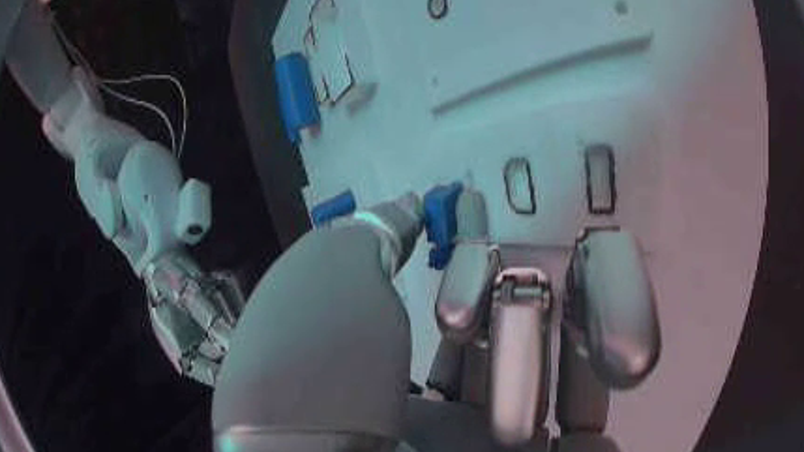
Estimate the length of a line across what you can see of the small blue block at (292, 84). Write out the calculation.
Physical span ≈ 5.9 cm
Opposite edges: (286, 55), (302, 126)
Span in pixels = √((302 - 286)² + (126 - 55)²) = 73 px
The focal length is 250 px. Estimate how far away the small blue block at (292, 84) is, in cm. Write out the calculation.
Distance from the camera = focal length × physical span / span in pixels = 250 × 5.9 / 73 = 20.2 cm
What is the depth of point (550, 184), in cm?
10.4
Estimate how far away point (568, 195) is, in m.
0.100
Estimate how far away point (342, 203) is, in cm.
20.5
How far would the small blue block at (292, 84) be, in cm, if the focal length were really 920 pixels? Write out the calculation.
Distance from the camera = focal length × physical span / span in pixels = 920 × 5.9 / 73 = 74.4 cm
